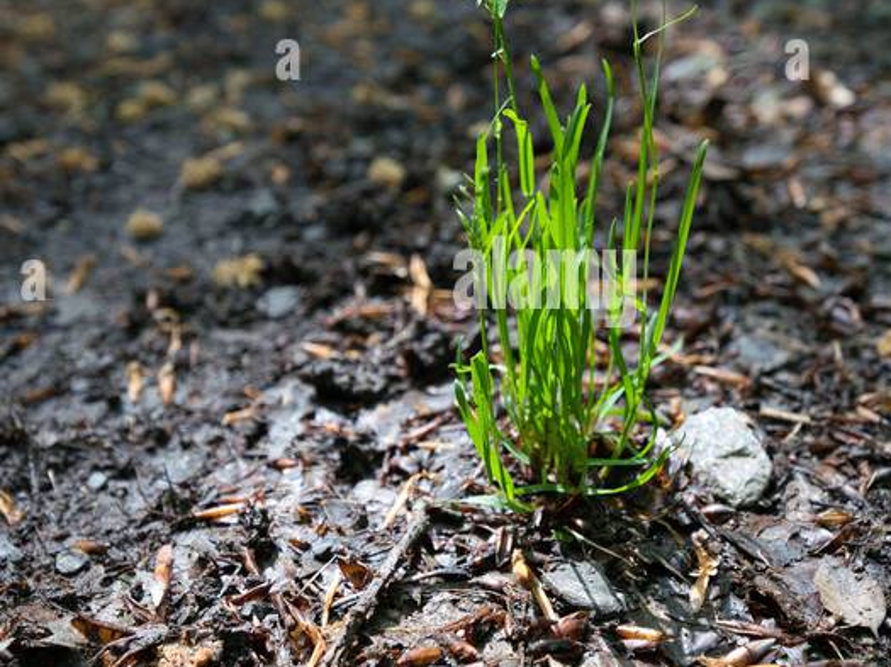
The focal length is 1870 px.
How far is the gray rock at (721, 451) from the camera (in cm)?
38.6
